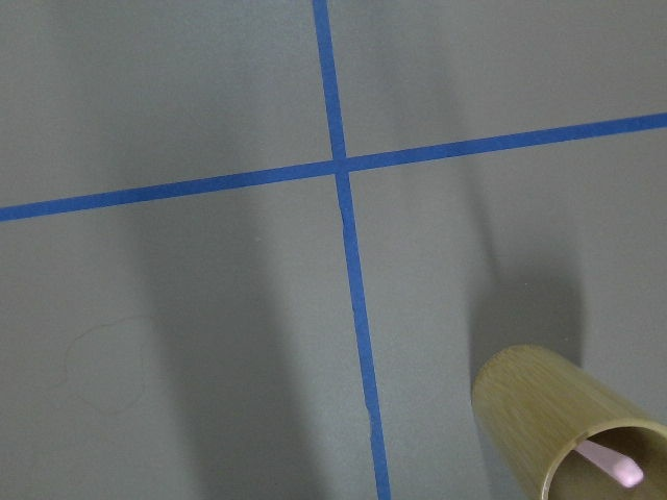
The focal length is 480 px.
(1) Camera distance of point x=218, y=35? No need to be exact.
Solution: roughly 34cm
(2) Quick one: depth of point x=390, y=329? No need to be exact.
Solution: roughly 36cm
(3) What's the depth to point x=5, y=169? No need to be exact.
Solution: roughly 35cm
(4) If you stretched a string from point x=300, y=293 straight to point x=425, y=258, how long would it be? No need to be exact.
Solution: roughly 10cm
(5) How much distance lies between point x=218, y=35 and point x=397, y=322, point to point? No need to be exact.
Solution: roughly 24cm
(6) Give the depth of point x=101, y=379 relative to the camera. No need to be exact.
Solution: roughly 37cm
